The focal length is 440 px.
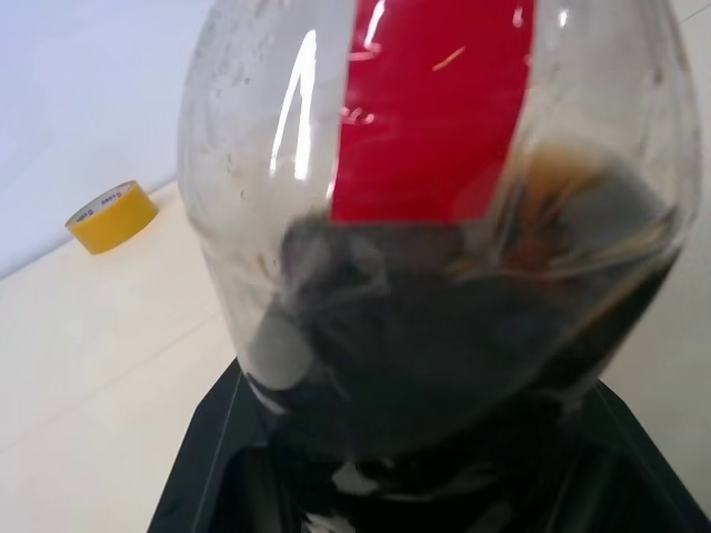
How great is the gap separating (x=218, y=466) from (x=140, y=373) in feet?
0.69

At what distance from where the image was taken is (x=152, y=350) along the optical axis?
25.7 centimetres

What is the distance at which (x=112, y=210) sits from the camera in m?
0.44

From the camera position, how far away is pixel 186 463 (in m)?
0.06

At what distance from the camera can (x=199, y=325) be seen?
0.25 m

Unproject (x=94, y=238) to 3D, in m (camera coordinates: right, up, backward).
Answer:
(-0.262, 0.034, -0.441)

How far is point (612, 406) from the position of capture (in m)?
0.07

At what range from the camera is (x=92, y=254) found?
0.46 metres

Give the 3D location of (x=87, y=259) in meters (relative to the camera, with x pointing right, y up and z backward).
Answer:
(-0.280, 0.014, -0.457)

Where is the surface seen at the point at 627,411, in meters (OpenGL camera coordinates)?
(0.046, -0.024, -0.074)

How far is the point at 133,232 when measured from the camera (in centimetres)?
45.4

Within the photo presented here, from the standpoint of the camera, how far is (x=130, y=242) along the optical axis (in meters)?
0.44

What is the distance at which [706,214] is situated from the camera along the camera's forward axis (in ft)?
0.46
